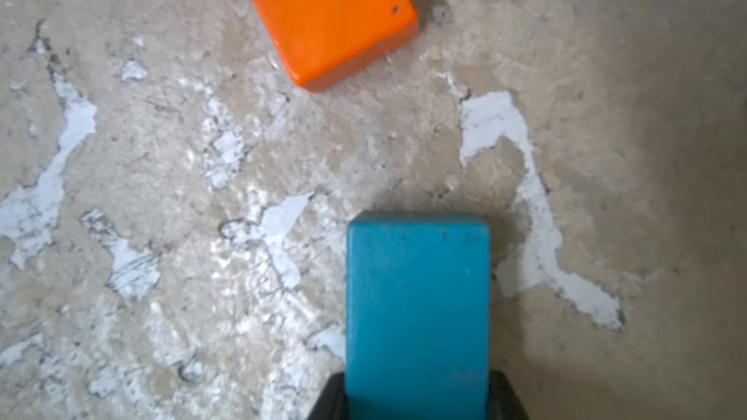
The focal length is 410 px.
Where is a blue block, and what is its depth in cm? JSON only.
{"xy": [417, 258], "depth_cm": 8.4}
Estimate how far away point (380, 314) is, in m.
0.084
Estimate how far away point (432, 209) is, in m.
0.098
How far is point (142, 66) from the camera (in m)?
0.099
